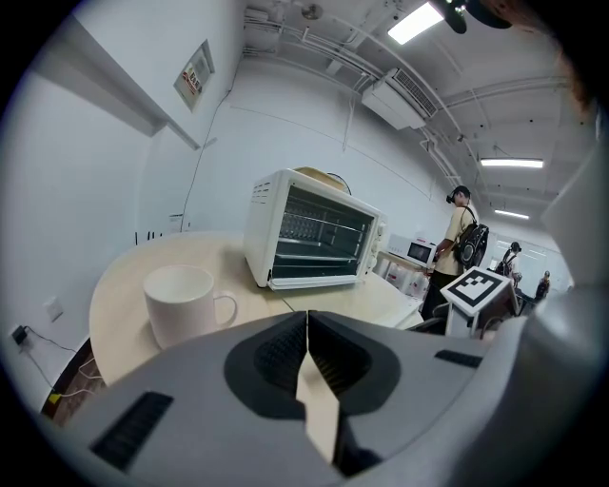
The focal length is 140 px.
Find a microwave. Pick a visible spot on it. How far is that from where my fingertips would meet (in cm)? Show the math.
Where the fingertips would meet: pixel (313, 309), depth: about 11.0 cm
Microwave: pixel (309, 234), depth: about 62.7 cm
Forward = object depth - fingertip depth = 62.7 - 11.0 = 51.7 cm
Right of the fingertips: about 1.9 cm
Down from the fingertips: about -9.4 cm
Distance = sqrt(forward^2 + right^2 + down^2) = sqrt(51.7^2 + 1.9^2 + (-9.4)^2) = 52.6 cm
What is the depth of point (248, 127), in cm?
136.1
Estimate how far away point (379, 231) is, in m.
0.460
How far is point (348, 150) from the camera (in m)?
1.795
